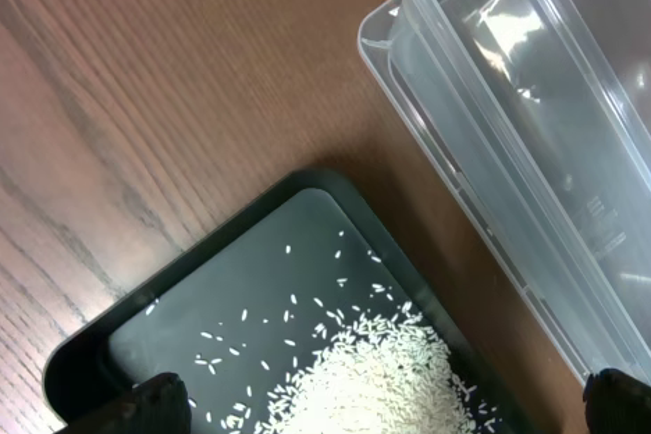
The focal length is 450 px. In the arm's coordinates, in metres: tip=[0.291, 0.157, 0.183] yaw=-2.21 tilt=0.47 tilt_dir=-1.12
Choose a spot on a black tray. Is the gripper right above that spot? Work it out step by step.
Black tray: pixel (312, 214)
Spot straight below the gripper: (312, 278)
Error right in the picture ≈ 0.000 m
Error up in the picture ≈ 0.039 m
Picture right, in the arm's axes = (cos(yaw), sin(yaw)) = (cos(-2.21), sin(-2.21)) = (-0.597, -0.803)
Picture up, in the arm's axes = (-sin(yaw), cos(yaw)) = (0.803, -0.597)
Move = error right × picture right + error up × picture up = 0.000 × (-0.597, -0.803) + 0.039 × (0.803, -0.597) = (0.031, -0.023) m
Target = tip + move = (0.291, 0.157) + (0.031, -0.023) = (0.322, 0.134) m
Distance to move = √(0.031² + (-0.023)²) = 0.039 m
Lined up (within 0.02 m)? 0.039 ≥ 0.02, so no
